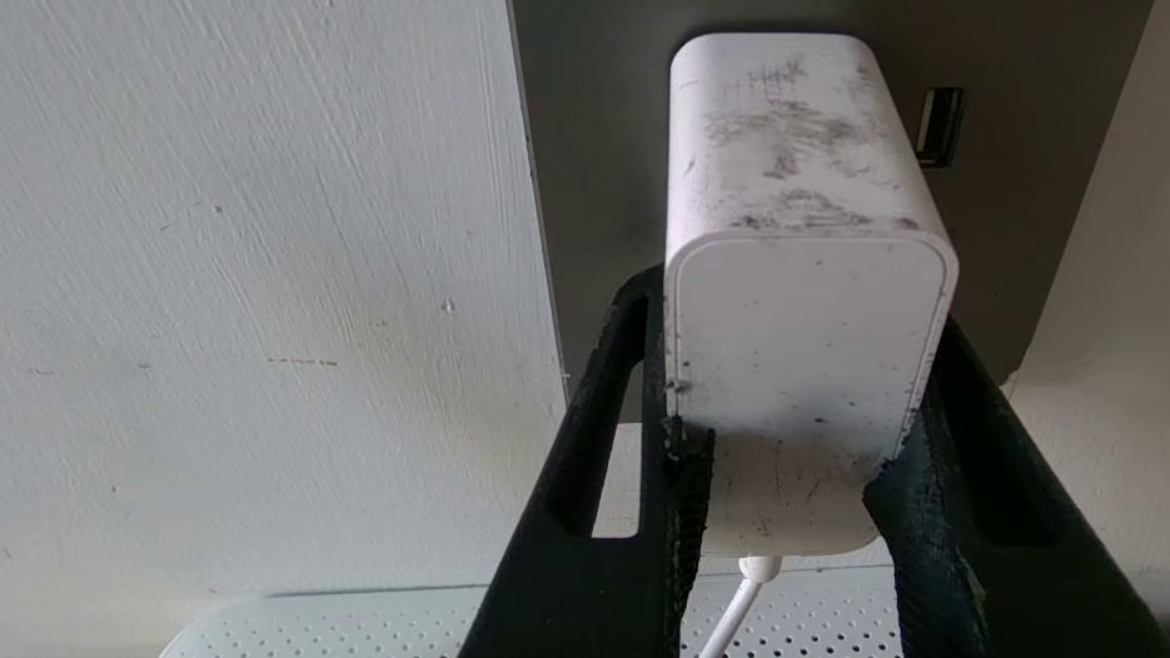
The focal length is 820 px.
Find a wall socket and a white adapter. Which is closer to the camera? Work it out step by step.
Wall socket: pixel (995, 5), depth ≈ 10.8 cm
White adapter: pixel (811, 265), depth ≈ 8.4 cm
Comparison: 8.4 < 10.8
Answer: white adapter
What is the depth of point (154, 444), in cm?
16.7
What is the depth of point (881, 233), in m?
0.082
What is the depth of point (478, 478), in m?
0.178
